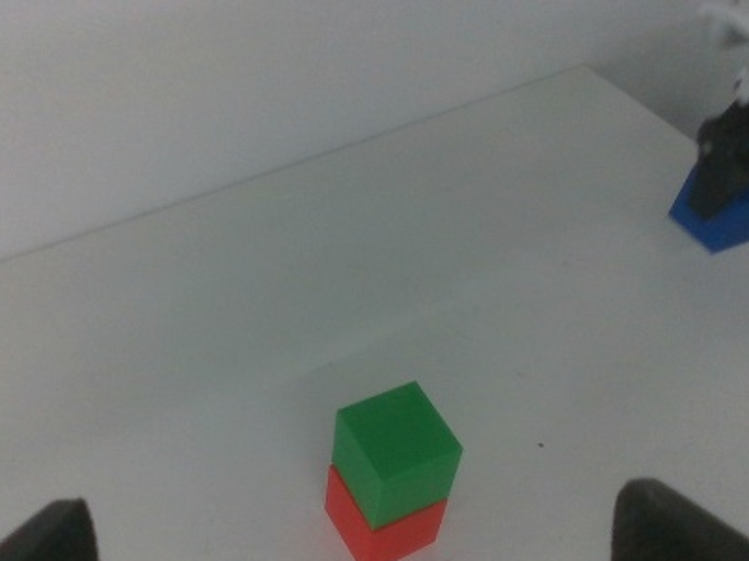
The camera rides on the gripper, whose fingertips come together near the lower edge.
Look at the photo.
(1) Where does the green cube sit laterally compared with the fingertips? Report lengths in centimetres. Tell me briefly.
Solution: Maybe 2.8 cm right.
(2) Forward distance along the tool axis, fingertips to the green cube? Report lengths in centimetres. Tell me briefly.
Solution: 28.4 cm from the fingertips.
